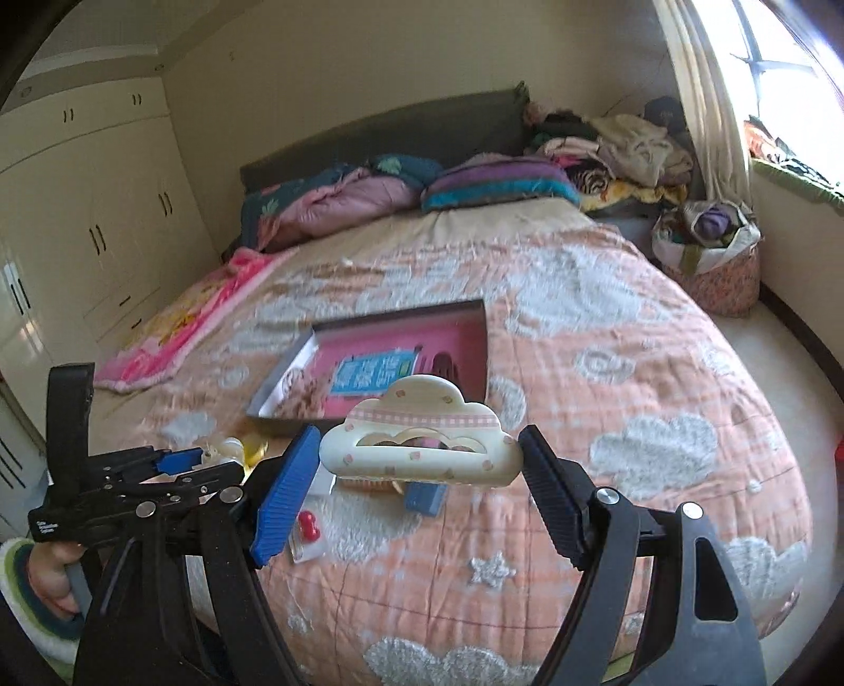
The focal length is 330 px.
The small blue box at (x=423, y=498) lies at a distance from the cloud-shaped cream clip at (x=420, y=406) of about 18 cm.
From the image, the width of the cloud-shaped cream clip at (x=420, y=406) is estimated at 4 cm.
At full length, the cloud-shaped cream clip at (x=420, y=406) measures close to 6 cm.
